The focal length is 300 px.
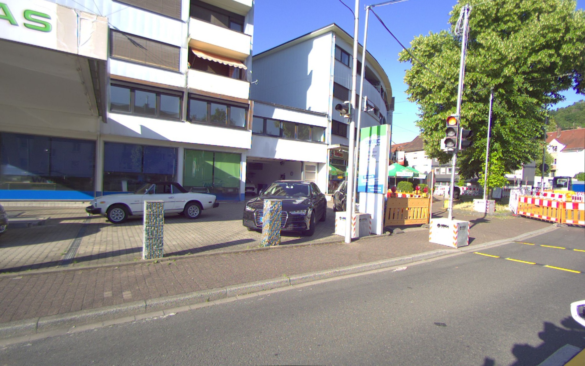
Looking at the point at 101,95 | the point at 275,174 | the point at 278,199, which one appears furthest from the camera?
the point at 275,174

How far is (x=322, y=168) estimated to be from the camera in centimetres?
2169

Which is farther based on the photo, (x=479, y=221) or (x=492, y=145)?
(x=492, y=145)

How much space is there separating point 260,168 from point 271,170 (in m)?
1.51

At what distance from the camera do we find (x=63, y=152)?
13692mm

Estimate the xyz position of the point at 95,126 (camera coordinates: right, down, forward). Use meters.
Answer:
(-9.05, -2.57, 13.64)

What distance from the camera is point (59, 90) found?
9758mm

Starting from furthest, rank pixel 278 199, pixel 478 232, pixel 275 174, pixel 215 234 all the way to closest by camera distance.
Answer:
pixel 275 174, pixel 478 232, pixel 215 234, pixel 278 199

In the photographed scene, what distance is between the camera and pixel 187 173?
16.7m

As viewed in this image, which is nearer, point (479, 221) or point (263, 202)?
point (263, 202)

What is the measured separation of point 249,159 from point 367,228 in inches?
685

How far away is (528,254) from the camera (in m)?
6.66

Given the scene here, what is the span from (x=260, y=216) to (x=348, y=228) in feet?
7.49

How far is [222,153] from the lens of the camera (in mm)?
17641

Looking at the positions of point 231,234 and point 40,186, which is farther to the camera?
point 40,186

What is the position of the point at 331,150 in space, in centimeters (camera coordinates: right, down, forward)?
(275, -245, 2213)

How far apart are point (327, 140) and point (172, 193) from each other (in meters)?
13.5

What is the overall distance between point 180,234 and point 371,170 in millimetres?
5494

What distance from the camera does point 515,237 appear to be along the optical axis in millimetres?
9415

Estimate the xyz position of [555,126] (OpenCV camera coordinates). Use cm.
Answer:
(6648, -1430, 7640)

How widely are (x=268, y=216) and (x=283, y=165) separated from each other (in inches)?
715

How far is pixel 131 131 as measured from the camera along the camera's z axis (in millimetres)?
14454

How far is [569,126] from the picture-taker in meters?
74.7
